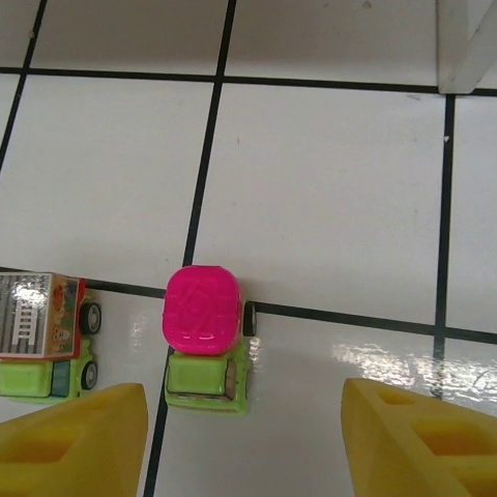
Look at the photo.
[INFO] closest to fingertips between the grey-topped truck seen at 35,333 and the magenta-topped green toy truck seen at 203,337: The magenta-topped green toy truck
